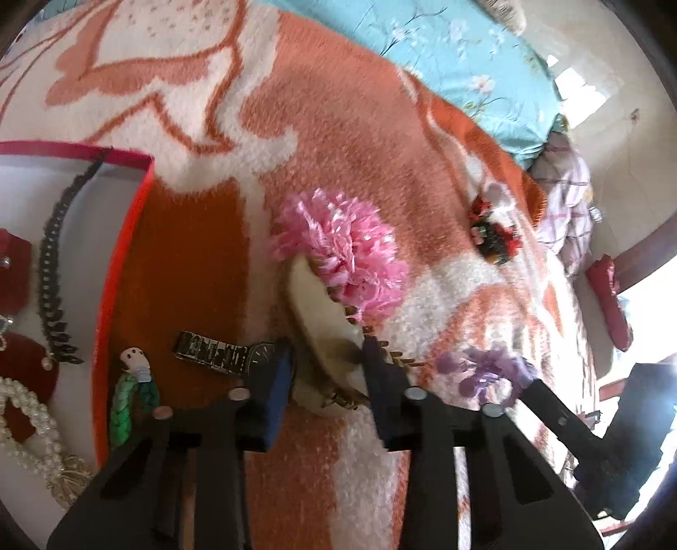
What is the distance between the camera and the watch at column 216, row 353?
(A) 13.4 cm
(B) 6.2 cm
A
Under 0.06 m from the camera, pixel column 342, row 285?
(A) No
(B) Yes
A
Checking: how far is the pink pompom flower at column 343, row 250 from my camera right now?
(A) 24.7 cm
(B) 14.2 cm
B
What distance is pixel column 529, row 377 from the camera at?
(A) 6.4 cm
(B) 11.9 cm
B
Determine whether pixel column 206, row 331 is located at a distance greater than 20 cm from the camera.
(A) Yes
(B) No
B
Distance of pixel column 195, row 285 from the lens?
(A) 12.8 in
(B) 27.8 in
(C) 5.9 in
C
